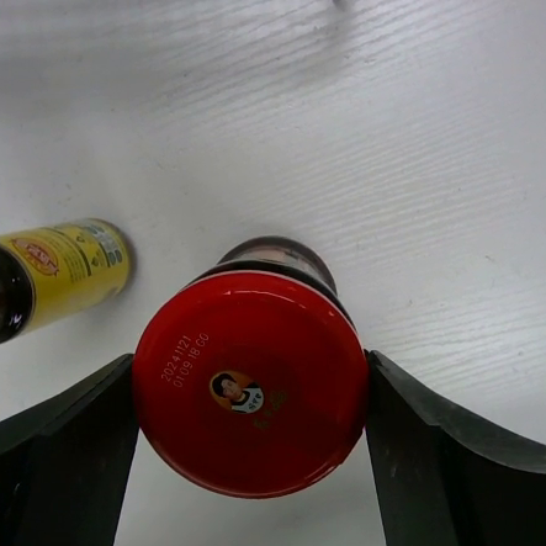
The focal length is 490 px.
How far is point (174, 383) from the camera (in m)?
0.12
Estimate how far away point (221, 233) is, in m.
0.26
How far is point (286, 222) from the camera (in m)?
0.26
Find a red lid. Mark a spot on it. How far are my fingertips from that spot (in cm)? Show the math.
Where the fingertips would meet: at (252, 362), depth ≈ 14.9 cm
Red lid: at (252, 370), depth ≈ 12.3 cm
Ahead = object depth − fingertip depth = 12.3 − 14.9 = -2.6 cm
Right of the fingertips ≈ 0.1 cm
Down from the fingertips ≈ -0.1 cm
Straight-line distance = √(ahead² + right² + down²) = √((-2.6)² + 0.1² + (-0.1)²) = 2.6 cm
